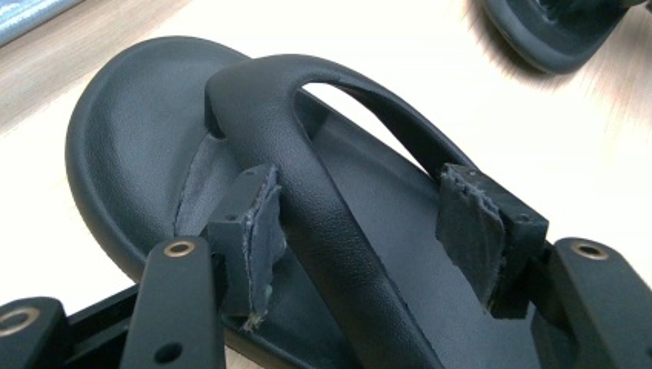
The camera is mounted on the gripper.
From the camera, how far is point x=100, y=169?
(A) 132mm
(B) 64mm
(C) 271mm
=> (A)
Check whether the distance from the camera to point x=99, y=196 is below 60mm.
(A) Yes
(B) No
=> (B)
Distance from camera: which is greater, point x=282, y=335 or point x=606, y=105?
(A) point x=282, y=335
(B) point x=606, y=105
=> (B)
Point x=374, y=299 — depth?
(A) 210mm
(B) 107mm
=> (B)
